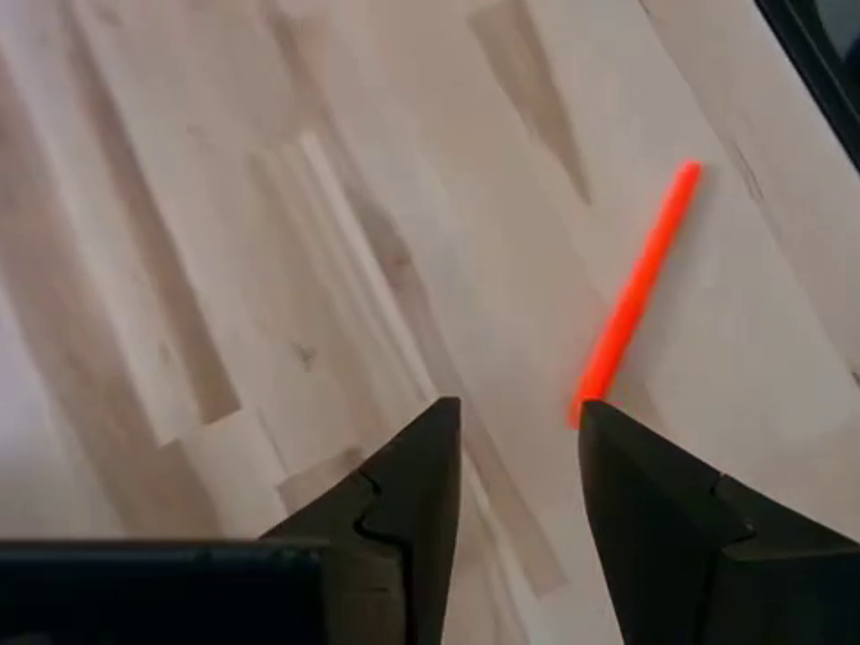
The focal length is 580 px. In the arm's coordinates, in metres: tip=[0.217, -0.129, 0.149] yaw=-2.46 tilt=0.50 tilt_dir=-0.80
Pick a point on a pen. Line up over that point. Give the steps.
Pen: at (635, 294)
Going straight down, the gripper lands at: (518, 421)
Gap right in the picture ~ 0.054 m
Gap up in the picture ~ 0.057 m
Picture right, in the arm's axes = (cos(yaw), sin(yaw)) = (cos(-2.46), sin(-2.46)) = (-0.777, -0.630)
Picture up, in the arm's axes = (-sin(yaw), cos(yaw)) = (0.630, -0.777)
Move = gap right * picture right + gap up * picture up = 0.054 * (-0.777, -0.630) + 0.057 * (0.630, -0.777) = (-0.006, -0.078) m
New position = tip + move = (0.217, -0.129) + (-0.006, -0.078) = (0.211, -0.207) m
Distance to move = sqrt((-0.006)**2 + (-0.078)**2) = 0.078 m
Lined up before moving (within 0.02 m)? 0.078 >= 0.02, so no
